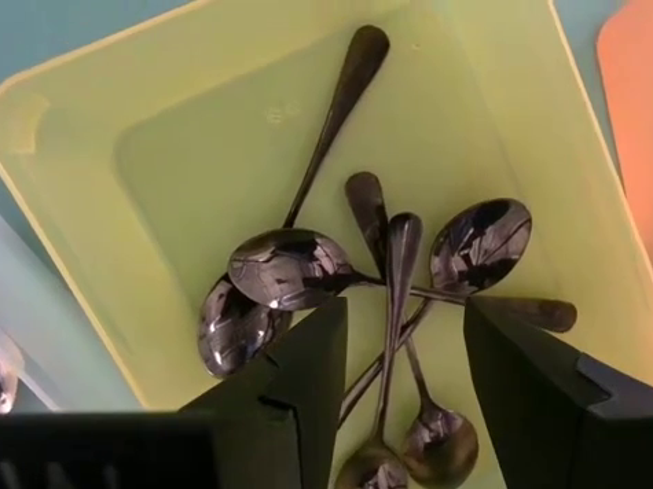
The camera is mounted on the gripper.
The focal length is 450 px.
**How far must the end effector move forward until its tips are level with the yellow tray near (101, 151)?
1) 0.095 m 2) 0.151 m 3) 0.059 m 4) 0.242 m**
1

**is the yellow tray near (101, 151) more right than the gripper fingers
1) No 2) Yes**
1

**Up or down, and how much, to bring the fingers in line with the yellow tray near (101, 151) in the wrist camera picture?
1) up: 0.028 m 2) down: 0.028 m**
1

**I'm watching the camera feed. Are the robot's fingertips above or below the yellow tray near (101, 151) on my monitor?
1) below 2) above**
1

